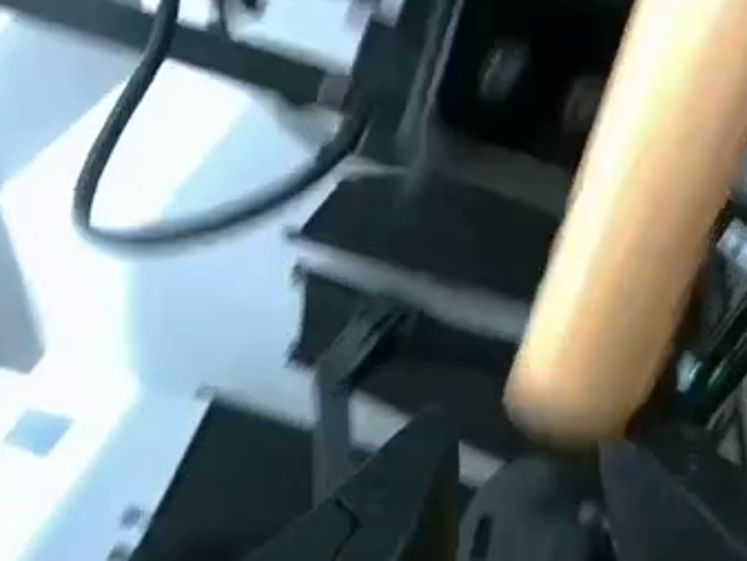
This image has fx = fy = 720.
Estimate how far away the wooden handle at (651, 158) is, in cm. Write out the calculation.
True size ≈ 1.8 cm
Edges: (590, 134), (730, 189)
Apparent size = √((730 - 590)² + (189 - 134)²) = 150 px
Depth = focal length · true size / apparent size = 720 · 1.8 / 150 = 8.6 cm
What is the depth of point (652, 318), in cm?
8.9
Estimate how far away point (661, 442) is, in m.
0.090
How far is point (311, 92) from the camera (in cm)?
64.5
